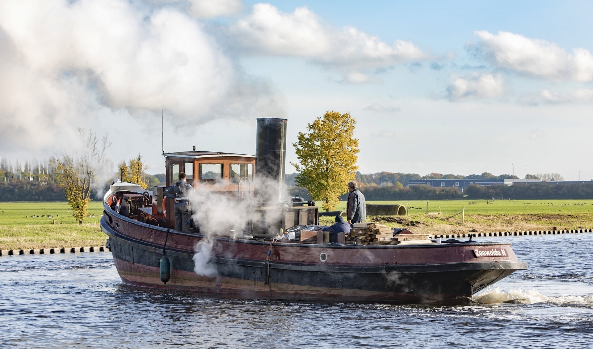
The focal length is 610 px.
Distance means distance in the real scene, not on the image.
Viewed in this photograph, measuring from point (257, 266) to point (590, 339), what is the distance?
7696 mm

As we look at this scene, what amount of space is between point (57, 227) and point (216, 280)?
25002 millimetres

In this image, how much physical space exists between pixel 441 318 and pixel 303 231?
402 centimetres

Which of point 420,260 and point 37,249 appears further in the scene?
point 37,249

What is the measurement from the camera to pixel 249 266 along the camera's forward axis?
1559 centimetres

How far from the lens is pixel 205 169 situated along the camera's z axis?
17.5 meters

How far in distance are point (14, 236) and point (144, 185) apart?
22.1 metres

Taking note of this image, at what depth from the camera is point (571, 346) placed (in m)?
11.1

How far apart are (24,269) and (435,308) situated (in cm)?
1621

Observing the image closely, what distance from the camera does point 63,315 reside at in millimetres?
14766

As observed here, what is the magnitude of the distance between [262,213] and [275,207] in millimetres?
381

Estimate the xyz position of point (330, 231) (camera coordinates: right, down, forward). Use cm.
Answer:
(85, 143, 1523)

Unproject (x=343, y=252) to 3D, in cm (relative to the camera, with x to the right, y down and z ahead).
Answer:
(111, 186, 1445)

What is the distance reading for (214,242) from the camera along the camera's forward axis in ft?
53.0

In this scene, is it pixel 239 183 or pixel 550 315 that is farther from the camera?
pixel 239 183

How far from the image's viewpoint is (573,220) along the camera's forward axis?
58000 millimetres

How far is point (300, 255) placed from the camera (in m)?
14.9

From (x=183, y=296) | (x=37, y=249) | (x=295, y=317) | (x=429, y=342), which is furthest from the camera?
(x=37, y=249)

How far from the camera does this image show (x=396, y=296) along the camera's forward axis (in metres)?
14.3

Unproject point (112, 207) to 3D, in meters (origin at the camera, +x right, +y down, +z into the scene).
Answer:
(-6.41, 1.15, 21.20)

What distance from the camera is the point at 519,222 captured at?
2167 inches

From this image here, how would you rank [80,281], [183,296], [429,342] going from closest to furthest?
[429,342] < [183,296] < [80,281]

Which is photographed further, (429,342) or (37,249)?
(37,249)
